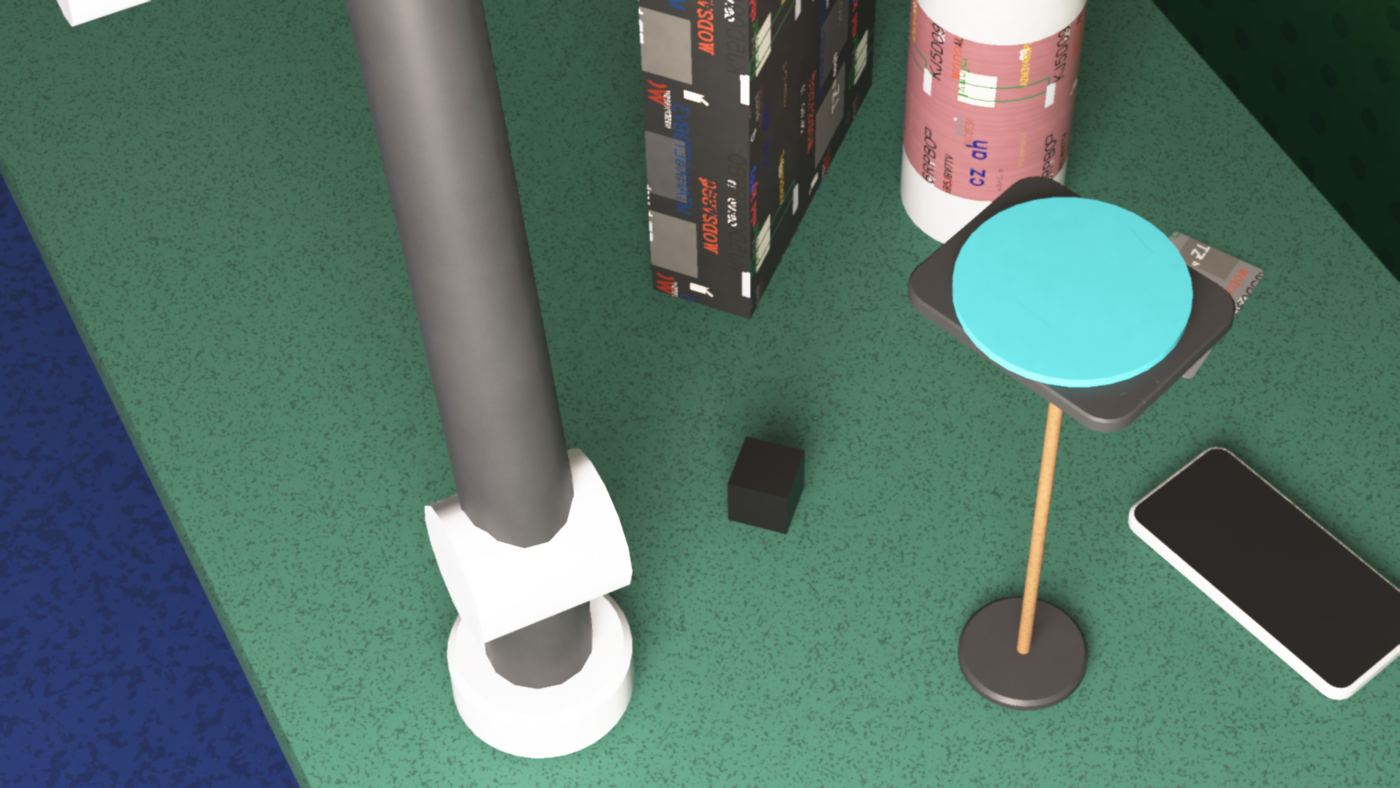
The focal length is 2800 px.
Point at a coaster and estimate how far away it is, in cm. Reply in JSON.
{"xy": [1072, 291], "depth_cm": 112.0}
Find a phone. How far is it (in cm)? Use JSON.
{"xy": [1274, 570], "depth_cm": 135.7}
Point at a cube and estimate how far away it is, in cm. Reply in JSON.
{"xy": [766, 485], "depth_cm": 136.6}
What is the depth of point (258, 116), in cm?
156.6
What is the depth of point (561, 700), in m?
1.29
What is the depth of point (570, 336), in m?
1.47
